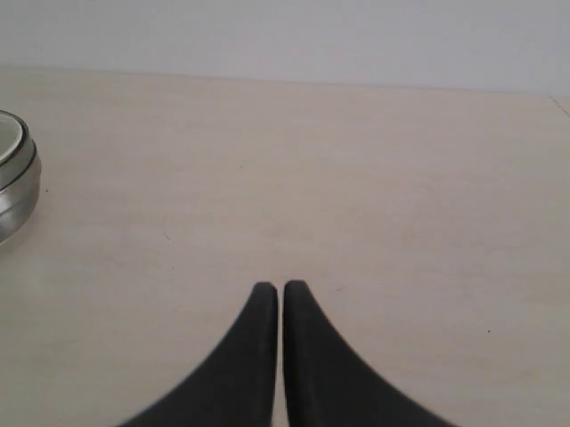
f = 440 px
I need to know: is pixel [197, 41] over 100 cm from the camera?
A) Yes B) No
B)
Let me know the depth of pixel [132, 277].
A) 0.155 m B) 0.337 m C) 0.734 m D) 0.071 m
B)
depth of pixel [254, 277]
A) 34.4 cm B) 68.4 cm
A)
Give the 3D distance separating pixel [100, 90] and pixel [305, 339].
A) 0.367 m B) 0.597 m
B)
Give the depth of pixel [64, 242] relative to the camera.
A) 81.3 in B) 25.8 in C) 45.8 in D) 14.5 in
D)
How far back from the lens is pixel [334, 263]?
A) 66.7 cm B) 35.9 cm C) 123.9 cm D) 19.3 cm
B)
